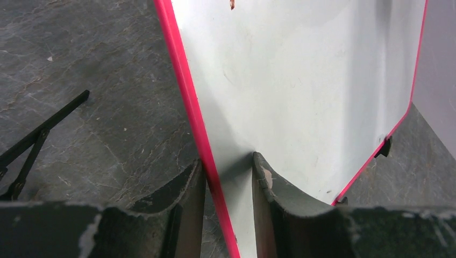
1. does the gripper need to shift right to line up with the small black tripod
Write 1 for yes and 0 for no.
0
2. how far do the fingers have to go forward to get to the small black tripod
Use metres. A rough figure will do. Digits only.
0.04
